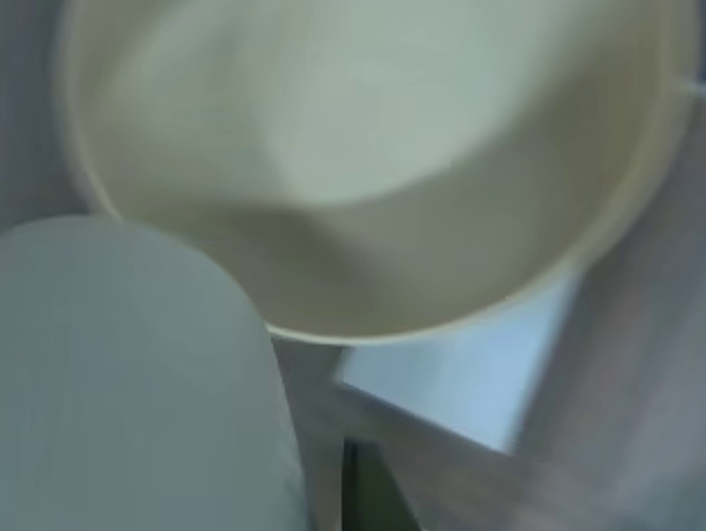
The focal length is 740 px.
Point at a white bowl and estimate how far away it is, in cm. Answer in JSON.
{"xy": [379, 35], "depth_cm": 29.2}
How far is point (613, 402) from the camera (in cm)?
29.3
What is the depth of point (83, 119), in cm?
26.0
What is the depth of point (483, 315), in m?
0.22
